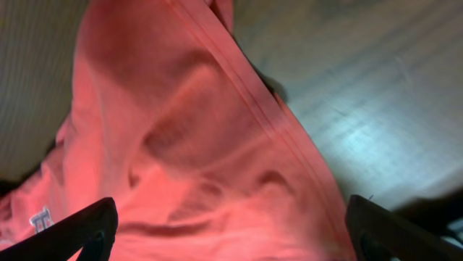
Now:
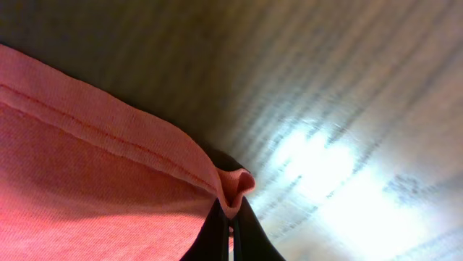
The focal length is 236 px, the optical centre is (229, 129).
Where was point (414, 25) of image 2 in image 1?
out of view
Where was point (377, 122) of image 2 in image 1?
out of view
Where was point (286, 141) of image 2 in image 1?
out of view
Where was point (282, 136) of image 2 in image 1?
out of view
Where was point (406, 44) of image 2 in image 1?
out of view
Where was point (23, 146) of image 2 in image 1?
out of view
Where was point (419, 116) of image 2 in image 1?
out of view
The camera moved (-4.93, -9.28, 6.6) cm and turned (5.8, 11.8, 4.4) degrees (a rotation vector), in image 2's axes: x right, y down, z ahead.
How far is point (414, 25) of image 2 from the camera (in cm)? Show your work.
Same point in image 1: out of view, so can't triangulate
Estimated depth ≈ 7.4 cm
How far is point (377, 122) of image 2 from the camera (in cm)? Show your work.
Same point in image 1: out of view, so can't triangulate
Estimated depth ≈ 8.7 cm
